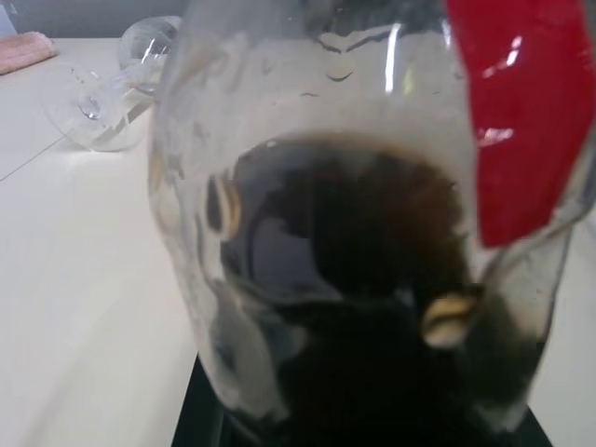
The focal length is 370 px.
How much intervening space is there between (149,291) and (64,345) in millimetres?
42

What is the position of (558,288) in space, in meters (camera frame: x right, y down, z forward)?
(0.109, 0.027, 0.154)

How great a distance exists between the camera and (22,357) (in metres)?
0.16

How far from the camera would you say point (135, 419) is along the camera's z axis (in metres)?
0.14

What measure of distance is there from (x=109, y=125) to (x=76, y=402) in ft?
0.86

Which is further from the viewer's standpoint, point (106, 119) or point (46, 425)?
point (106, 119)

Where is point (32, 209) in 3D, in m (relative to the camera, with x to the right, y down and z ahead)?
(-0.179, -0.011, 0.248)

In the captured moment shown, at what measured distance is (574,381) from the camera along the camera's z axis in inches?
5.44

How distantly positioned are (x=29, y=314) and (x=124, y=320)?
4.9cm

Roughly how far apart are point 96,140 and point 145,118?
0.05 m

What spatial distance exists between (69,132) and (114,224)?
161 mm

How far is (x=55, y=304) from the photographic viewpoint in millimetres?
182

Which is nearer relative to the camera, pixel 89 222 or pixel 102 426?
pixel 102 426

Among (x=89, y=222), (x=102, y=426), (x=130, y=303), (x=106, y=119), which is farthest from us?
(x=106, y=119)

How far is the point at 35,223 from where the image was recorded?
0.23 m

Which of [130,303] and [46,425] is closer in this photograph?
[46,425]

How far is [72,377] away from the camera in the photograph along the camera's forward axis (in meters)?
0.15

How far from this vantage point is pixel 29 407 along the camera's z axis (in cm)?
14.2

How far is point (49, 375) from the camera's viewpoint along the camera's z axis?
0.15 metres

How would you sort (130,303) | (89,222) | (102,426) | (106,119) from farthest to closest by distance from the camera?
(106,119) > (89,222) > (130,303) > (102,426)

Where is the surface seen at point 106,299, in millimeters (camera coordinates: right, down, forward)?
(-94, 37, 182)

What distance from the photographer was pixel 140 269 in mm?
197

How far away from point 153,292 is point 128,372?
43 millimetres
